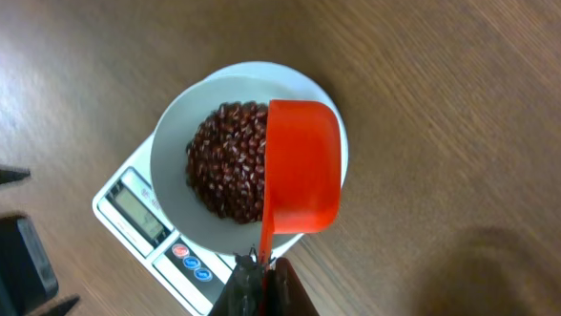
<question>At what distance from the camera does the surface at (510, 160) appear? (in mm) Format: JSON</question>
<answer>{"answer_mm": 282}</answer>
<question>Would you say the surface at (296, 18) or the surface at (19, 282) is farther from the camera? Format: JSON</question>
<answer>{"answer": "surface at (296, 18)"}</answer>
<question>For the log: distance between the surface at (221, 266) and the surface at (135, 252)? (in mm) Format: JSON</question>
<answer>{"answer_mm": 83}</answer>
<question>From the camera, how far is the surface at (135, 252)? (in mm) Format: JSON</question>
<answer>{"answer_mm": 279}</answer>
<question>Quick sanity check: the surface at (221, 266) more than 100 millimetres out from the camera? Format: JSON</question>
<answer>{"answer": true}</answer>
<question>At what distance from the camera does the surface at (361, 253) appear? (in mm) Format: JSON</question>
<answer>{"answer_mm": 288}</answer>
<question>What is the direct line distance between the surface at (296, 18) and the surface at (361, 253)? (in mm) Format: JSON</question>
<answer>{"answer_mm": 223}</answer>
